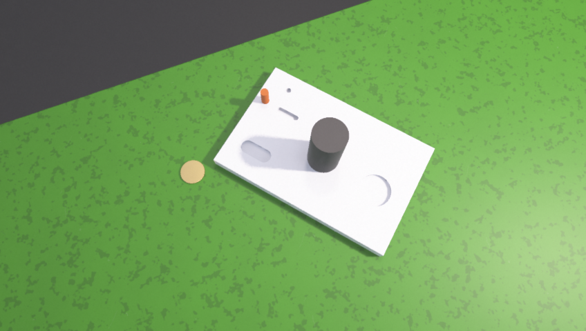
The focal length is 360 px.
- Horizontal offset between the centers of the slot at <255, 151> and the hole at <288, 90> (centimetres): 7.3 centimetres
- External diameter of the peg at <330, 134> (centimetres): 3.1 centimetres
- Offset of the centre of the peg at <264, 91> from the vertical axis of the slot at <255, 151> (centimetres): 5.5 centimetres
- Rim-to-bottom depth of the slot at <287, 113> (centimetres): 0.5 centimetres
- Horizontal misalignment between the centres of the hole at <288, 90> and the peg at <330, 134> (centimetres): 7.9 centimetres
